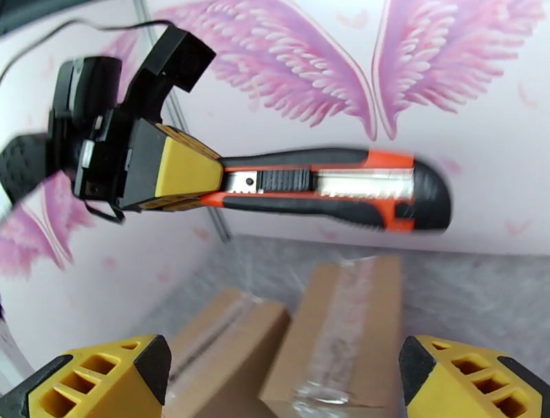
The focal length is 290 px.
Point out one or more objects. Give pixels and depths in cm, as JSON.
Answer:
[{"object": "orange-and-black utility knife", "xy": [329, 185], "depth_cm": 14.6}]

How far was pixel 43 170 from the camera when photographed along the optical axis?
18.8 cm

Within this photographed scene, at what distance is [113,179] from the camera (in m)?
0.18

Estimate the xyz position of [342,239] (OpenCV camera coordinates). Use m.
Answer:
(0.152, 0.076, 0.741)

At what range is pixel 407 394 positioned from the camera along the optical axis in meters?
0.08

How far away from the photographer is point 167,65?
18.0 centimetres

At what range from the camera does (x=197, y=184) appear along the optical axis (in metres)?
0.16

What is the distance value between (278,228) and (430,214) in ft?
2.42

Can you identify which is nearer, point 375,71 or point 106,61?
point 106,61

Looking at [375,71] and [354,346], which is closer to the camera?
[354,346]

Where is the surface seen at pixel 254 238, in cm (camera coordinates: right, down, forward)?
(-9.0, 8.9, 92.1)

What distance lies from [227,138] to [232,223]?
30.8 centimetres

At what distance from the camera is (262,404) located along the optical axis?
13.16 inches

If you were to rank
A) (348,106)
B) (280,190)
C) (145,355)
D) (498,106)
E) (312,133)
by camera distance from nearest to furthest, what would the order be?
1. (145,355)
2. (280,190)
3. (498,106)
4. (348,106)
5. (312,133)

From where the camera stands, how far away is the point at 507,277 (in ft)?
1.42

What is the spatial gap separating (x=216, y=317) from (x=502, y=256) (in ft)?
1.92

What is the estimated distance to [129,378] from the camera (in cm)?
6.2

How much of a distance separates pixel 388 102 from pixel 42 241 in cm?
87.6
